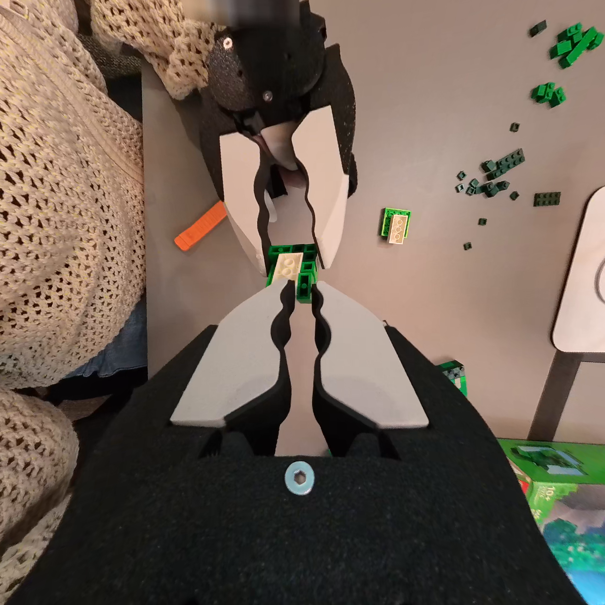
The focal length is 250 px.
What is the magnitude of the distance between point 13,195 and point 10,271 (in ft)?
0.17

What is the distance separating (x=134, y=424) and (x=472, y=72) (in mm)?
425

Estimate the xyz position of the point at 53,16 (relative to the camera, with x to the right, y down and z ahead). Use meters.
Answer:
(-0.167, -0.192, 0.170)

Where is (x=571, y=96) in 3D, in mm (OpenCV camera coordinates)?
(314, -240, 297)

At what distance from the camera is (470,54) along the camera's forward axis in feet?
0.91

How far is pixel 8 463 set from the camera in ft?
0.51

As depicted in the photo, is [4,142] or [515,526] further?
[4,142]

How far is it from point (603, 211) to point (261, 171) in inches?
17.68

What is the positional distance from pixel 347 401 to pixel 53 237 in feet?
0.77

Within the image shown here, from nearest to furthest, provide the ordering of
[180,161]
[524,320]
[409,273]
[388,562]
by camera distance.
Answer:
[388,562] → [180,161] → [409,273] → [524,320]

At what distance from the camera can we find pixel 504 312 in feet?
1.15

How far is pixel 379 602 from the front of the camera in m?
0.04

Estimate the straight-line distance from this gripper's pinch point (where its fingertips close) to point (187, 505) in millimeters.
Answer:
110

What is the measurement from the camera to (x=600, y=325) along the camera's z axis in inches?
14.35

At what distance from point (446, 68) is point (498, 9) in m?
0.08

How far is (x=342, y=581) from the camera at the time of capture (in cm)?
3.8

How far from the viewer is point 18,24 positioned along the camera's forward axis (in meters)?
0.15

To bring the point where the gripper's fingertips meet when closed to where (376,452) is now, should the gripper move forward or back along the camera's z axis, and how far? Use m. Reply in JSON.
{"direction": "back", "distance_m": 0.087}

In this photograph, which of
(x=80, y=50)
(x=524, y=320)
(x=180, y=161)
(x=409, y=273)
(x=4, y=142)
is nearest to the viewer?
(x=4, y=142)

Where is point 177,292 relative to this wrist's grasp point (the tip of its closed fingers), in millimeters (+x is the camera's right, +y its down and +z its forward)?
(-146, -2, 153)

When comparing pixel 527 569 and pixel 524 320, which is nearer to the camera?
pixel 527 569

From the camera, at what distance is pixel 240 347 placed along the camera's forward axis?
0.278ft

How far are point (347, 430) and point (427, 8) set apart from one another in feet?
1.34

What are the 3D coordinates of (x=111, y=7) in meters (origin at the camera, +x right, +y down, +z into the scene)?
(-0.151, -0.233, 0.201)

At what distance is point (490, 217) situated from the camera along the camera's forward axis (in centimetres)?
31.8

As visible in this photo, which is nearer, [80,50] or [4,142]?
[4,142]

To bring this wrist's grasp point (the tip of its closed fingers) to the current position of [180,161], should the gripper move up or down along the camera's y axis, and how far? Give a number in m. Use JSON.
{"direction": "up", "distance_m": 0.140}
